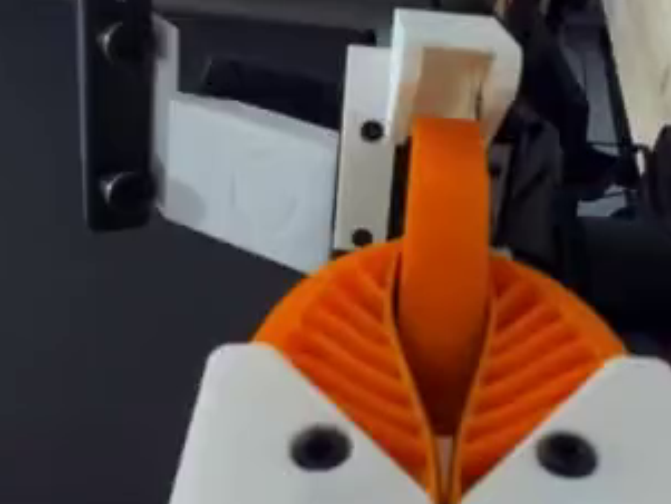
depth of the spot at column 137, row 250 108.6in
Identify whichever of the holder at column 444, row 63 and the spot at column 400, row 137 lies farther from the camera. the spot at column 400, row 137
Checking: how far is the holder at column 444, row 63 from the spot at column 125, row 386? 93.1in
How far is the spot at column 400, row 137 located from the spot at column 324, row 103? 4.7in
